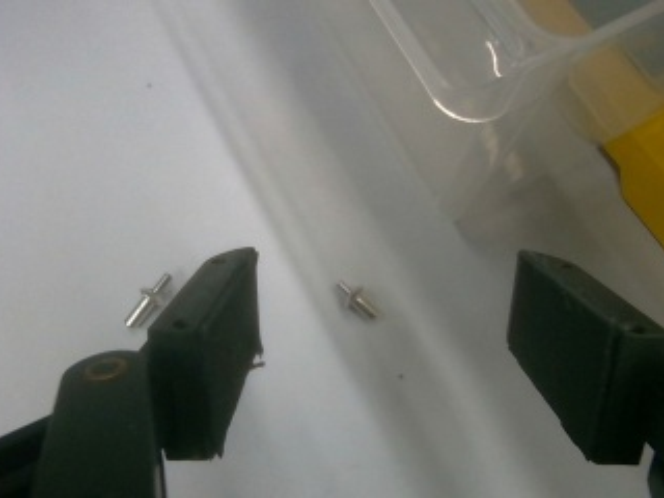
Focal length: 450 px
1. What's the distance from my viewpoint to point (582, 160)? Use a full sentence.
The range from the camera to point (582, 160) is 17.2 cm.
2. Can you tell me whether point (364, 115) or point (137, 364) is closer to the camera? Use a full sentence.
Point (364, 115) and point (137, 364) differ in depth, and the closer of them is point (137, 364).
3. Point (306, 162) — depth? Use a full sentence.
From where the picture was taken, point (306, 162) is about 17.0 cm away.
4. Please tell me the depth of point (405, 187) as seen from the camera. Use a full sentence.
The estimated depth of point (405, 187) from the camera is 16.7 cm.
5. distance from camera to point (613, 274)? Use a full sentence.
Seen from the camera, point (613, 274) lies at a depth of 15.9 cm.
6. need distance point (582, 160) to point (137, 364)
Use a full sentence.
The actual distance between point (582, 160) and point (137, 364) is close to 17.1 cm.
